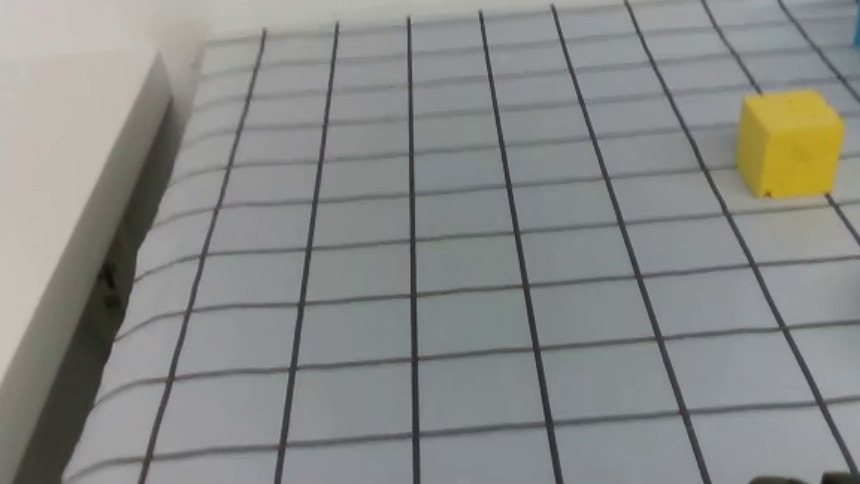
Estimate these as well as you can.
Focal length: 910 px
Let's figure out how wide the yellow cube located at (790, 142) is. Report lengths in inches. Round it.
Probably around 2 in.
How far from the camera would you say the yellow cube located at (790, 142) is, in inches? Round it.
Close to 17 in.
